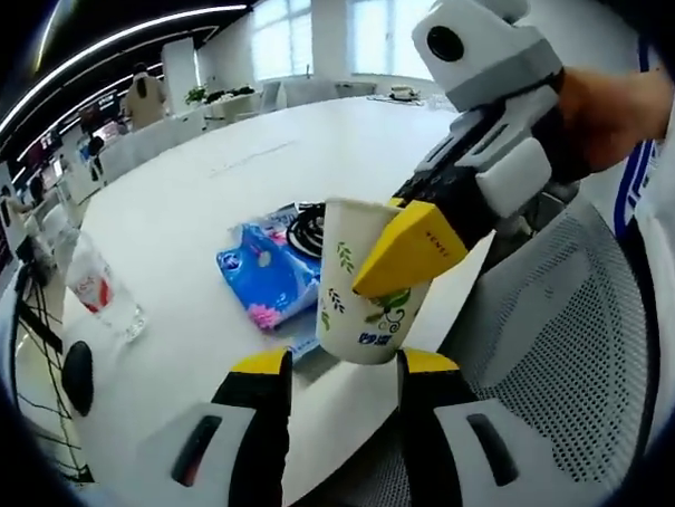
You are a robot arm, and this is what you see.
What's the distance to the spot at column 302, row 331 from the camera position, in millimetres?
Approx. 200 millimetres
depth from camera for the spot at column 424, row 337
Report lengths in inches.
Approx. 8.0 inches
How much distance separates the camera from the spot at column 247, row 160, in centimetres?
Approx. 53.7 centimetres
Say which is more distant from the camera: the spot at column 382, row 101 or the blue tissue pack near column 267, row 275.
The spot at column 382, row 101
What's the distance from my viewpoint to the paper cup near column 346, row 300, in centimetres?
Approx. 11.0 centimetres
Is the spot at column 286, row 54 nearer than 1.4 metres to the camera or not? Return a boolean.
False
